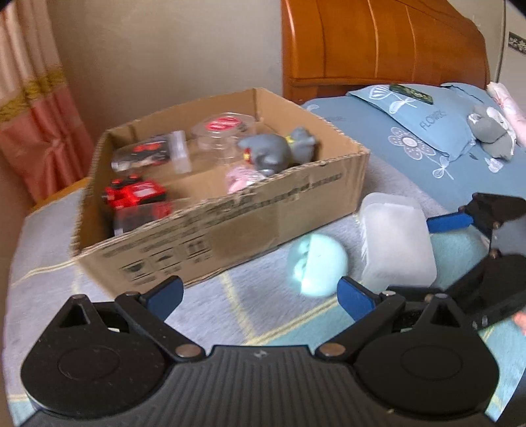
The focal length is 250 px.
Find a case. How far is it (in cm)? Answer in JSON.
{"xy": [317, 265], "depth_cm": 18.7}
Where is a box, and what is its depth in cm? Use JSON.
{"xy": [263, 217], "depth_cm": 18.6}
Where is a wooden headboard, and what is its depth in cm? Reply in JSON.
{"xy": [378, 43], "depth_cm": 67.0}
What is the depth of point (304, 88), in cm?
72.1
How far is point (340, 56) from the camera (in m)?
0.673
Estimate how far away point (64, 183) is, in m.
0.481
